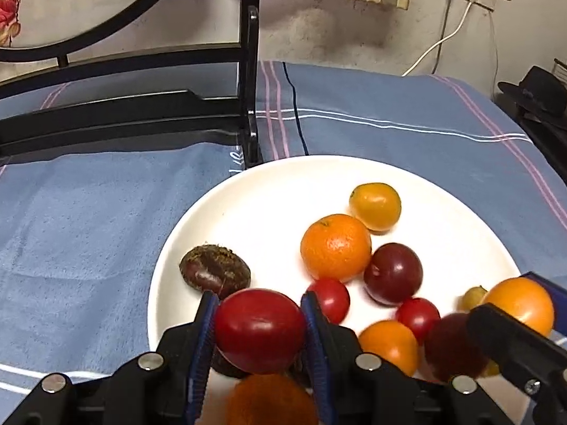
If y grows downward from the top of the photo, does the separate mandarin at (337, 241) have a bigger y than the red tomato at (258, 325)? no
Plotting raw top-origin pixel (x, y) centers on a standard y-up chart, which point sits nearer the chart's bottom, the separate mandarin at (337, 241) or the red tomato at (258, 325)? the separate mandarin
